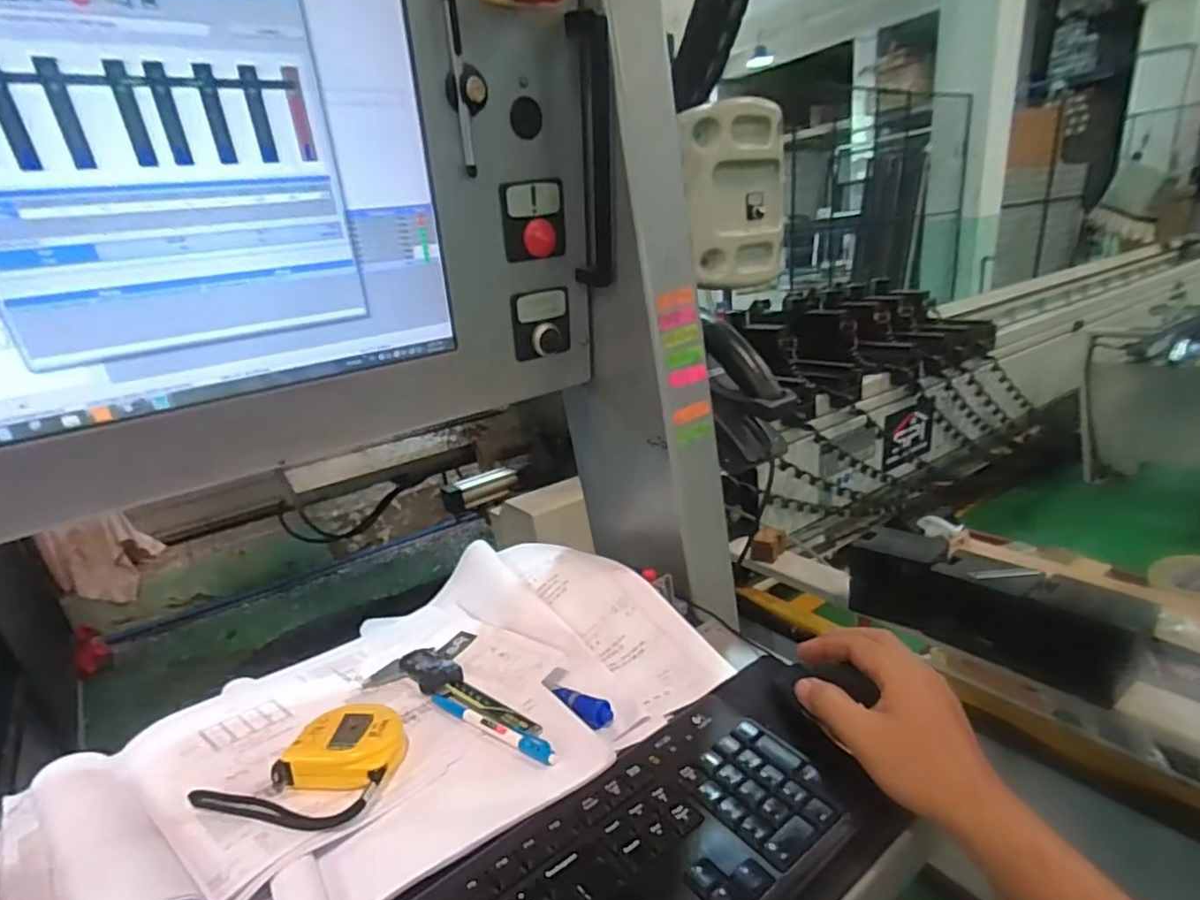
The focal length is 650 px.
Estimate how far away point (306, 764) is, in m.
0.423
